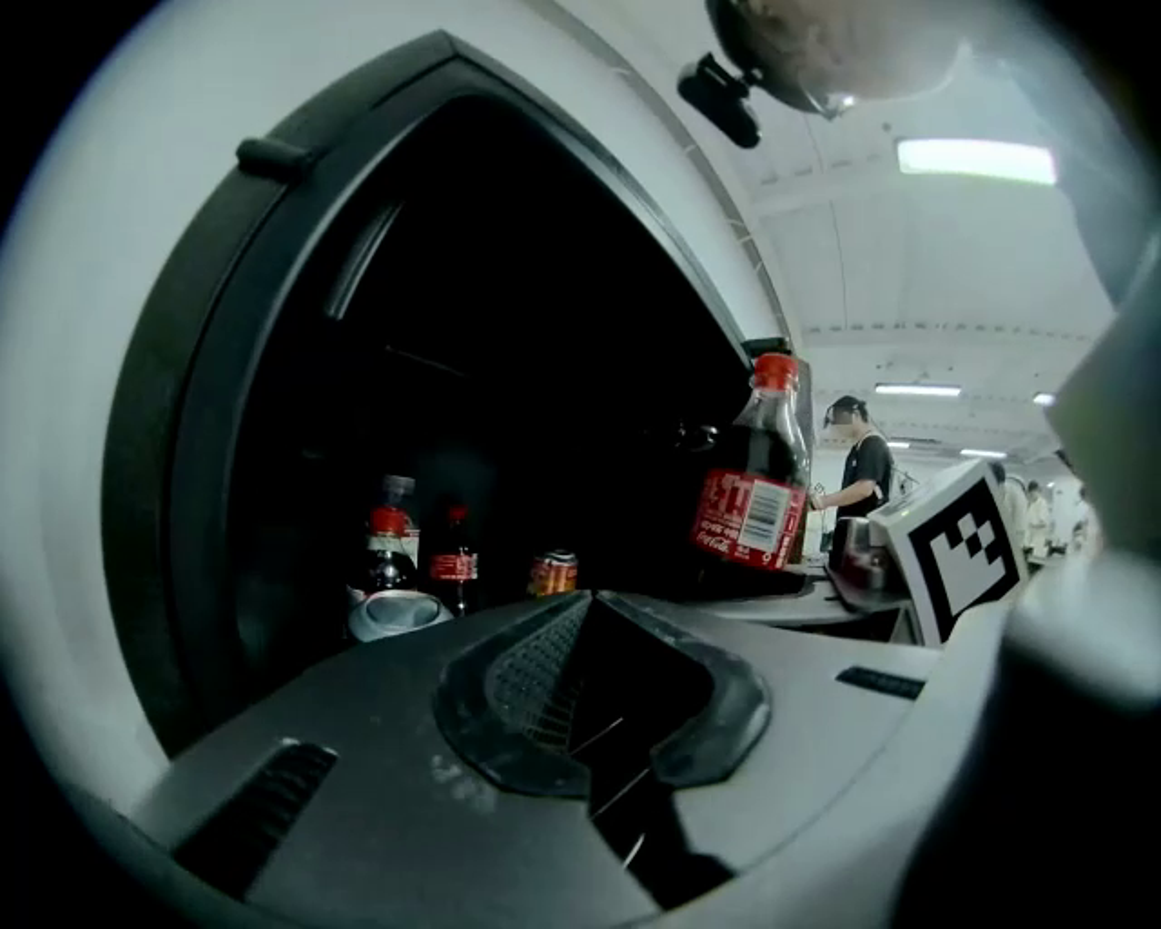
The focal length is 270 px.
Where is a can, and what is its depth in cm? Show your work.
Pixel: (552, 574)
Opposite edges: (530, 574), (577, 574)
Size in the image = 577 − 530 = 47 px
Actual size ≈ 6.0 cm
Depth = focal length × actual size ÷ size in the image = 270 × 6.0 ÷ 47 = 34.5 cm
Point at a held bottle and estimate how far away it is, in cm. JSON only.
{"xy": [759, 481], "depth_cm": 12.0}
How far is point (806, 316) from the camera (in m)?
2.102
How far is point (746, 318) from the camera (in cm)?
146.4
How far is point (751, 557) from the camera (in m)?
0.114
